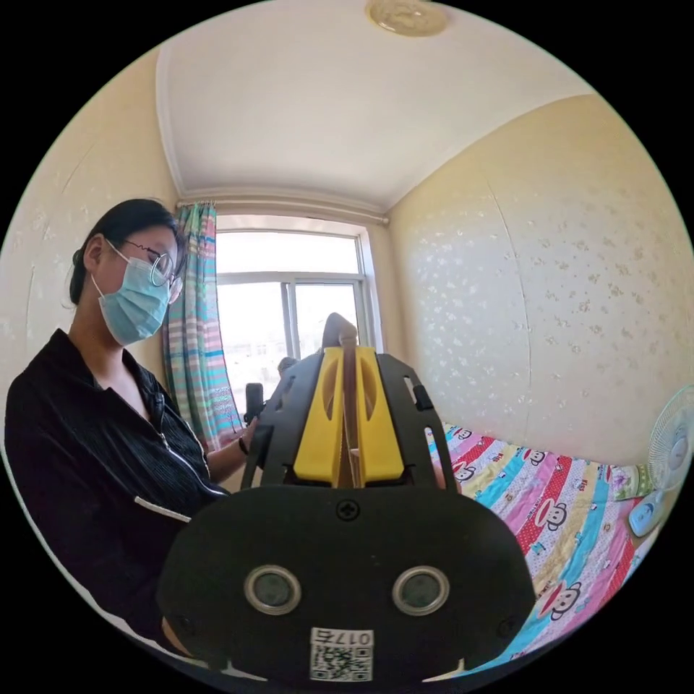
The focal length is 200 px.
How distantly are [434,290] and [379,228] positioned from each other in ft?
3.320

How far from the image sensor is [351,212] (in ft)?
6.061

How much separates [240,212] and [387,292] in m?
1.658

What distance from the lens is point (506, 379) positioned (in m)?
1.136

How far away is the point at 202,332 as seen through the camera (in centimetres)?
127.0

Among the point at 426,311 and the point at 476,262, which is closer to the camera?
the point at 476,262

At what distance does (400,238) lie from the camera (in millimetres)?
1888

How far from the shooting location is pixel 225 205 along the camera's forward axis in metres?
1.358

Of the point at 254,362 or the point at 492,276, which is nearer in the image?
the point at 492,276

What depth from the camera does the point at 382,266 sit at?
2012 millimetres

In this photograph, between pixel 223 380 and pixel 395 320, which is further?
pixel 395 320

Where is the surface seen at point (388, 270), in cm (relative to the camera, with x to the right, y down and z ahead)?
(44.0, -89.9, 203.8)

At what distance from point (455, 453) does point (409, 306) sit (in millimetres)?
1409

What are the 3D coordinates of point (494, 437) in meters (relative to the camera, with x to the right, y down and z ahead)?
(1.117, 0.640, 1.218)

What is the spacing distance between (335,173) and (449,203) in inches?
41.78

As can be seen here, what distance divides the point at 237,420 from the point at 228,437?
0.167 m

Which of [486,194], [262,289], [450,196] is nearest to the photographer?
[486,194]

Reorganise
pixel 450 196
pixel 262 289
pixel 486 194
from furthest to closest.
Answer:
1. pixel 262 289
2. pixel 450 196
3. pixel 486 194

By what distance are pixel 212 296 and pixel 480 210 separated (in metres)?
2.157

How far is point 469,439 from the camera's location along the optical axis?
131.4 cm

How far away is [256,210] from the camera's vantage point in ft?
4.905

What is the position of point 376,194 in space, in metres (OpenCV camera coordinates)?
(0.304, -1.690, 1.736)

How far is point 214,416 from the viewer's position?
136.2 centimetres
